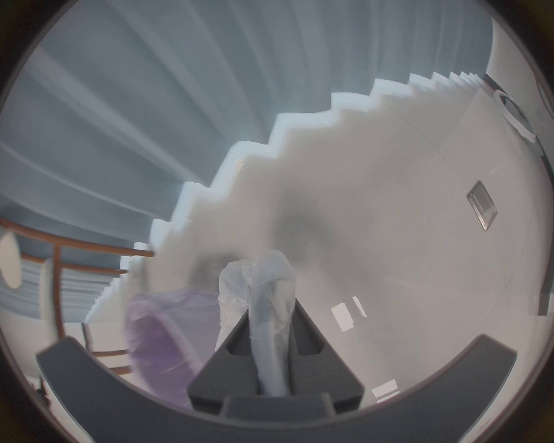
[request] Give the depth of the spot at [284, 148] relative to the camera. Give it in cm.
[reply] 43.0 cm
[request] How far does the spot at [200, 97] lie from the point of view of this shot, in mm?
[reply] 265 mm
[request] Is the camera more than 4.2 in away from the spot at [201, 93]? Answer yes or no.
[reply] yes
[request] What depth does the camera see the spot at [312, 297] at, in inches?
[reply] 12.2 in
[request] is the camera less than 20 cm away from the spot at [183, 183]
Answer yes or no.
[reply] no
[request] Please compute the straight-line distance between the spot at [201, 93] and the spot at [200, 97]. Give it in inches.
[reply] 0.4 in
